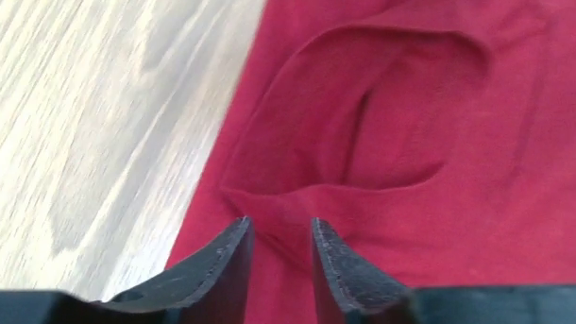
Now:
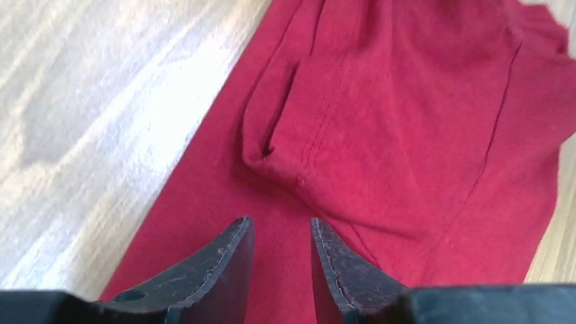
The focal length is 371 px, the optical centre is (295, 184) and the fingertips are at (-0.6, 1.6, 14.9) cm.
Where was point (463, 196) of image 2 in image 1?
[488, 220]
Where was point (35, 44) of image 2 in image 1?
[49, 156]
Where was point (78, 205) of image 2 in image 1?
[98, 279]
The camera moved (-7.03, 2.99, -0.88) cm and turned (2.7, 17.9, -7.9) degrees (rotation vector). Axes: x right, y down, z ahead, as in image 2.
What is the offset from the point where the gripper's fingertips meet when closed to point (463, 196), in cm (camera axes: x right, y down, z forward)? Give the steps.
In image 1: (488, 220)
Lens distortion: small
Without the rotation = (488, 220) rotated by (-2.7, -17.9, 7.9) degrees = (352, 250)
Shift in x = 352 − 463 = -111 px
Pixels from centre = 352 − 295 = 57 px
Depth = (focal length × move right − pixels from centre × move ahead) / shift = (371 × (-7.03) − 57 × (-0.88)) / (-111) = (-2608.13 − (-50.16)) / (-111) = -2557.97 / (-111) = 23.0 cm
Right of the camera = (x − centre x) × depth / focal length = (463 − 295) × 23.0 / 371 = 10.4 cm
Down from the camera = (y − centre y) × depth / focal length = (196 − 184) × 23.0 / 371 = 0.7 cm
Offset = (right, down, depth) − fingertips = (10.4, 0.7, 23.0) − (-0.6, 1.6, 14.9) = (11.0, -0.9, 8.1) cm
Between the fingers? no
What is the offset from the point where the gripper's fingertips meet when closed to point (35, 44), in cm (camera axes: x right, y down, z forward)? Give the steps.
In image 1: (49, 156)
Lens distortion: small
Without the rotation = (49, 156) rotated by (-2.7, -17.9, 7.9) degrees = (-160, 113)
Shift in x = -160 − 35 = -195 px
Pixels from centre = -160 − 295 = -455 px
Depth = (focal length × move right − pixels from centre × move ahead) / shift = (371 × (-7.03) − (-455) × (-0.88)) / (-195) = (-2608.13 − 400.4) / (-195) = -3008.53 / (-195) = 15.4 cm
Right of the camera ≈ -11.0 cm
Down from the camera ≈ -5.9 cm
Offset = (right, down, depth) − fingertips = (-11.0, -5.9, 15.4) − (-0.6, 1.6, 14.9) = (-10.4, -7.5, 0.5) cm
Between the fingers? no
